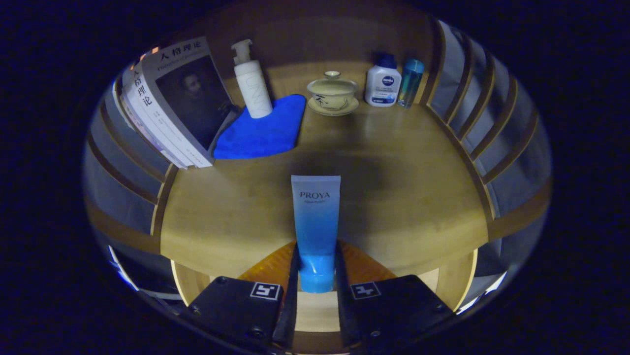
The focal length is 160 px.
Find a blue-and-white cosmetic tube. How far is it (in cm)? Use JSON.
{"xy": [315, 217], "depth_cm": 11.6}
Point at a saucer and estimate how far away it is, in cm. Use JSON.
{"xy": [332, 112], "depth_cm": 24.5}
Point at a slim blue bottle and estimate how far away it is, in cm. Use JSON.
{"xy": [410, 83], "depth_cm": 21.4}
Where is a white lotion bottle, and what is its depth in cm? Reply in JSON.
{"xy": [383, 83], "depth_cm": 21.7}
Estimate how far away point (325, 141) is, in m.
0.22
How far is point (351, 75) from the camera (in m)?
0.23
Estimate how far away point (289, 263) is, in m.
0.10
